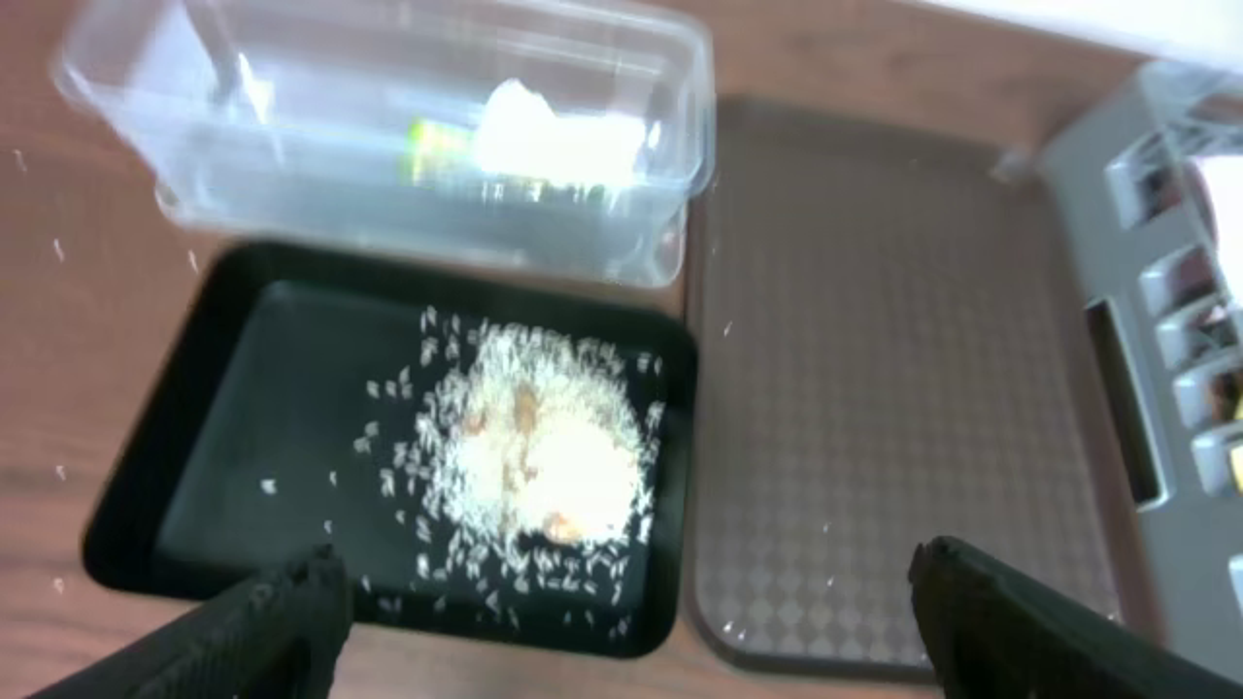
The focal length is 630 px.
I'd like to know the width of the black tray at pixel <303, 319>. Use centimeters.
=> 18.9
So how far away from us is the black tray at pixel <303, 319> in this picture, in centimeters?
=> 37.0
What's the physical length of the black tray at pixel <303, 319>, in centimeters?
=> 27.2
